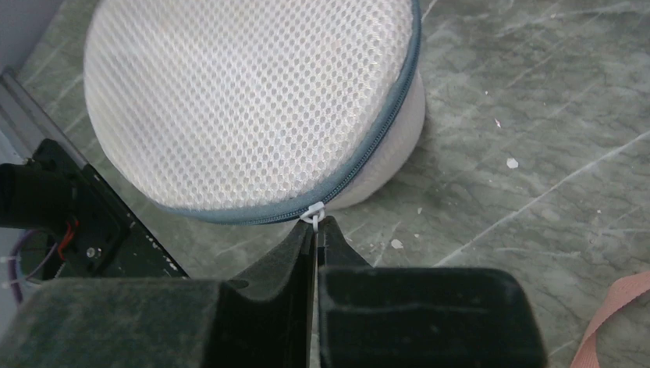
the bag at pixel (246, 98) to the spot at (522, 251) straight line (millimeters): 188
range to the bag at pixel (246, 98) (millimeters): 142
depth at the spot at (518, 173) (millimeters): 219
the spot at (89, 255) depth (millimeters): 344
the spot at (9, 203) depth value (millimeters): 315
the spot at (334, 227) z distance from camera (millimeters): 124
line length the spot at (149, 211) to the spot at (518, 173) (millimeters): 330
